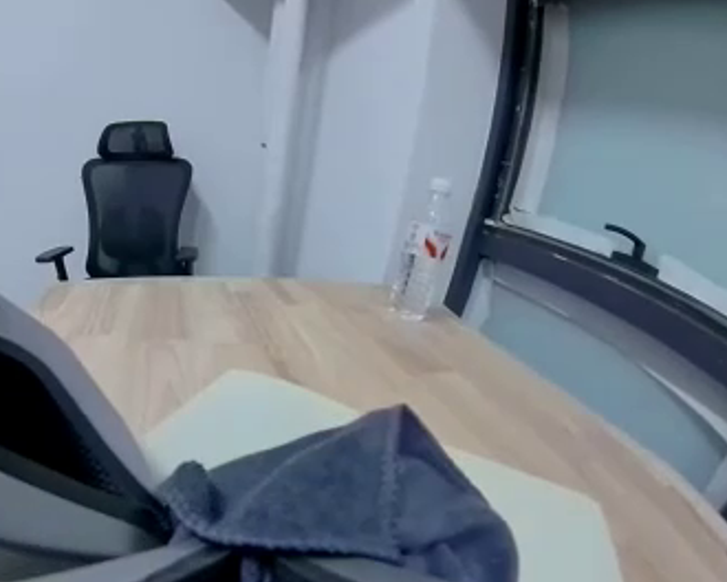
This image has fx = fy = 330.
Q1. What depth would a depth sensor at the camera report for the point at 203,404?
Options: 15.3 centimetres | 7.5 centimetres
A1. 15.3 centimetres

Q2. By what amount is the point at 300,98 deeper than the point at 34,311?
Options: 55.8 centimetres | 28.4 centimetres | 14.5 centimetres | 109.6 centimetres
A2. 109.6 centimetres

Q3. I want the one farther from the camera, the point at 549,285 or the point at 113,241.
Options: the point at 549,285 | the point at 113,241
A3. the point at 113,241

